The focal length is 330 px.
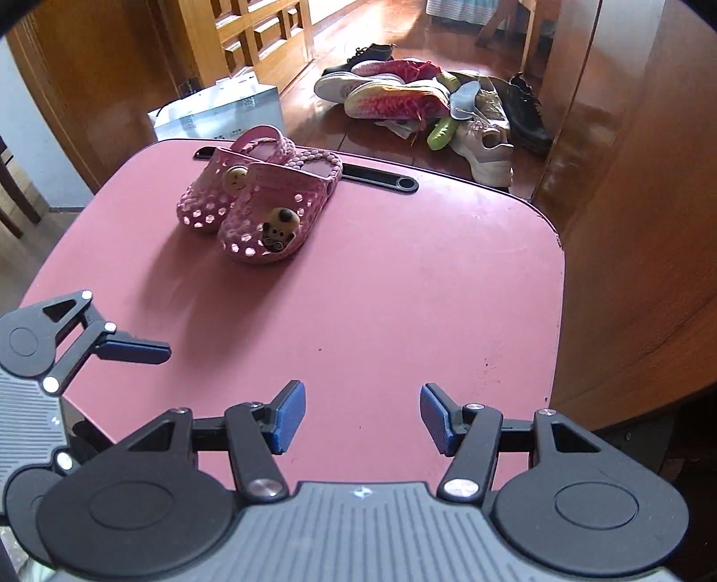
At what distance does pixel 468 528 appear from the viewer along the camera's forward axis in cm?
4.4

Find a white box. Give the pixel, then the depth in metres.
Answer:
[220,112], 0.431 metres

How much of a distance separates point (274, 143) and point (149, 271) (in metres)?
0.188

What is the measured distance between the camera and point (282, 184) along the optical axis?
0.811ft

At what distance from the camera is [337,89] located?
0.790 metres

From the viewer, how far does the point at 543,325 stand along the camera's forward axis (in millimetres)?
231

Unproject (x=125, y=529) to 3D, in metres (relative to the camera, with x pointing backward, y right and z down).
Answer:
(-0.035, -0.039, 0.036)

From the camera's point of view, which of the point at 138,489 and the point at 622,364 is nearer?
the point at 138,489

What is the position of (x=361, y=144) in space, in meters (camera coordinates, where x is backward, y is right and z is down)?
(-0.763, -0.002, -0.413)

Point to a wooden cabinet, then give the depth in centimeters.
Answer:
(628, 179), 19.9 centimeters

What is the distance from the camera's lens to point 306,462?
19.5 cm

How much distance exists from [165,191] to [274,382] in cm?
28.6

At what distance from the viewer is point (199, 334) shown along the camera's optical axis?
24.2 centimetres

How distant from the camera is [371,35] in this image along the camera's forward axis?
1315 mm

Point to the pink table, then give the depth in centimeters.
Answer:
[403, 291], 25.1 centimeters

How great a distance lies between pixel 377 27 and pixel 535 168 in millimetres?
1511

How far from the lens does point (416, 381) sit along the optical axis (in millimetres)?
218

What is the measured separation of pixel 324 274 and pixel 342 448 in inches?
5.25

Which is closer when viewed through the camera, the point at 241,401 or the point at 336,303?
the point at 241,401

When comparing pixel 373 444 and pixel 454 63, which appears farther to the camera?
pixel 454 63
